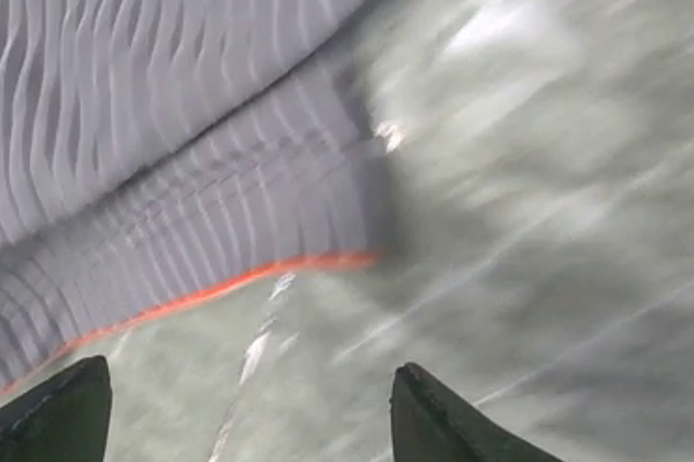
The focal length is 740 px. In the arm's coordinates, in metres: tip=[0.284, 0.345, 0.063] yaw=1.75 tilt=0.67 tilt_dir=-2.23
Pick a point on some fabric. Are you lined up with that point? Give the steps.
Fabric: at (6, 94)
Spot straight below the gripper: (341, 295)
Gap right in the image ~ -0.086 m
Gap up in the image ~ 0.048 m
Image right, in the arm's axes = (cos(yaw), sin(yaw)) = (cos(1.75), sin(1.75)) = (-0.178, 0.984)
Image up, in the arm's axes = (-sin(yaw), cos(yaw)) = (-0.984, -0.178)
Move = gap right * image right + gap up * image up = -0.086 * (-0.178, 0.984) + 0.048 * (-0.984, -0.178) = (-0.032, -0.093) m
Target = tip + move = (0.284, 0.345) + (-0.032, -0.093) = (0.252, 0.252) m
Length of the move = sqrt((-0.032)**2 + (-0.093)**2) = 0.098 m
Lined up (within 0.02 m)? 0.098 >= 0.02, so no
